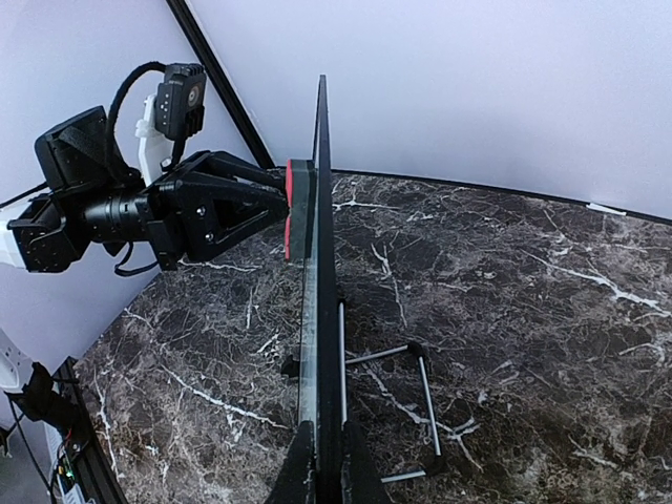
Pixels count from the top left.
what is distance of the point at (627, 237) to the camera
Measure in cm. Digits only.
36.4
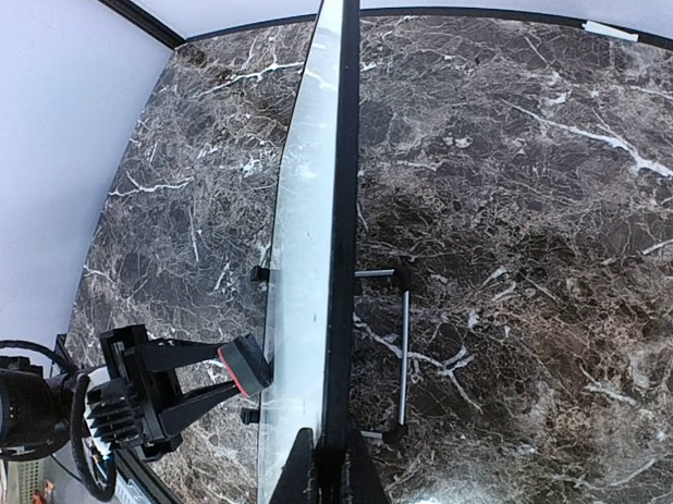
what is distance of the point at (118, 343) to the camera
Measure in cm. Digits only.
23.4
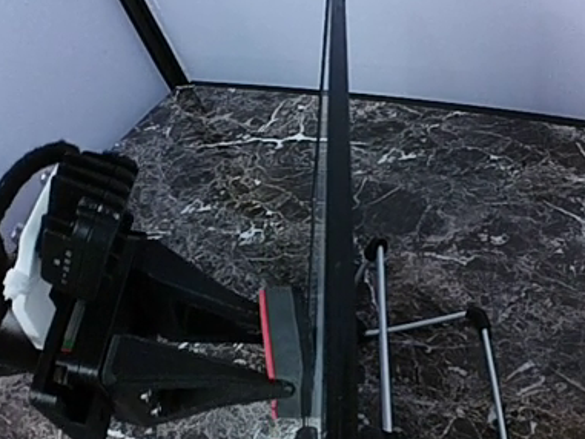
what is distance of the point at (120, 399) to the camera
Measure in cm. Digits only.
20.8
